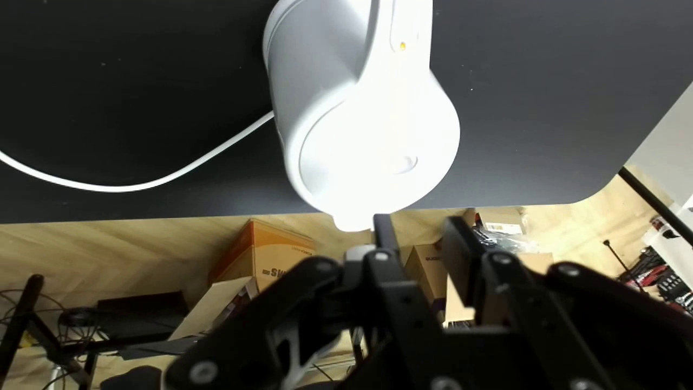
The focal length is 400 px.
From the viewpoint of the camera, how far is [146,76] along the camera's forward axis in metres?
0.378

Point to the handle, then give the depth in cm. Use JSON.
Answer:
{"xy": [412, 30], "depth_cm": 21.6}

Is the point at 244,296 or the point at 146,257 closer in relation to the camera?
the point at 244,296

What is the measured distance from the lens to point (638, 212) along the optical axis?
2.172 meters

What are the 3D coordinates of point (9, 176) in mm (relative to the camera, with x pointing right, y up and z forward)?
(-363, 22, 426)

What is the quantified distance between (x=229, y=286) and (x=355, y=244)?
2.092 ft

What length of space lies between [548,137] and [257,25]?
40.8 cm

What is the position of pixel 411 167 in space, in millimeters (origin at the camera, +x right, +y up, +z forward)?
(42, 20, 266)

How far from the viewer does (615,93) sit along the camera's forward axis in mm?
511

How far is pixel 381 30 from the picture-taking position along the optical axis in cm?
21.8

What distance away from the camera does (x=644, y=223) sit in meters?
2.257

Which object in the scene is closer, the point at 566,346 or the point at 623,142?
the point at 566,346

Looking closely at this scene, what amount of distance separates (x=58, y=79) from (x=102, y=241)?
1386mm

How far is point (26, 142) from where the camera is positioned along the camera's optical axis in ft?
1.319

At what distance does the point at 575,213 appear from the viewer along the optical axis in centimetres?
206.1

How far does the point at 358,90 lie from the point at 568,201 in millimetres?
565

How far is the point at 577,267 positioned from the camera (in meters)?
0.120

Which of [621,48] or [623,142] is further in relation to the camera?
[623,142]
